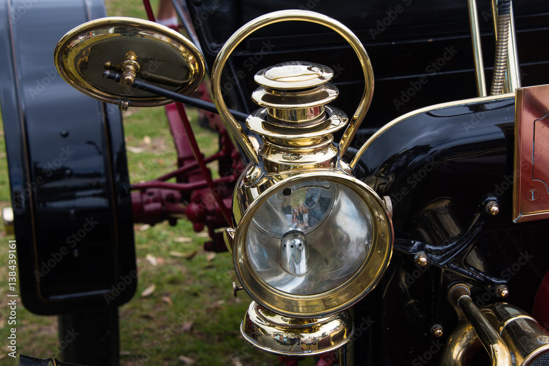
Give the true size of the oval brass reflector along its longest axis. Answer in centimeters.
18.8 cm.
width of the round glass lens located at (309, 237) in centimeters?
16.0 cm.
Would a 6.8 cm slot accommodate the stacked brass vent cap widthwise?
No.
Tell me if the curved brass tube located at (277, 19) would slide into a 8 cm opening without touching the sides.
No.
